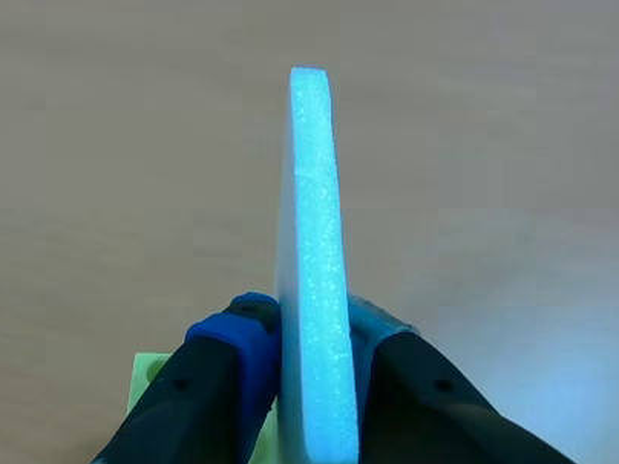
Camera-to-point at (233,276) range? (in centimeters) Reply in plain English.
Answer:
The camera depth at the point at (233,276) is 19.0cm.
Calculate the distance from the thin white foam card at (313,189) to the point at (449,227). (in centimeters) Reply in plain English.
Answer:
The actual distance between the thin white foam card at (313,189) and the point at (449,227) is close to 12.7cm.
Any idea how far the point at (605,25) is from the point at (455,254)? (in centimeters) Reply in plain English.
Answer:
The 3D distance between the point at (605,25) and the point at (455,254) comes to 15.9cm.
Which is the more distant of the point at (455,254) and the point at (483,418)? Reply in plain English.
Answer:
Depth comparison of the point at (455,254) and the point at (483,418): the farther is the point at (455,254).
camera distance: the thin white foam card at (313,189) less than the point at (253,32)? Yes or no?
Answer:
Yes
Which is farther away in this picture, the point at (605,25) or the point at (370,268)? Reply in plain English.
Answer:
Given the point at (605,25) and the point at (370,268), the farther one from the lens is the point at (605,25).
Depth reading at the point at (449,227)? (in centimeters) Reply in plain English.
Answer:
The point at (449,227) has a depth from the camera of 21.4cm.
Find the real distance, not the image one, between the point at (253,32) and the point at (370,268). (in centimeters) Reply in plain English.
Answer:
The straight-line distance between the point at (253,32) and the point at (370,268) is 12.3cm.
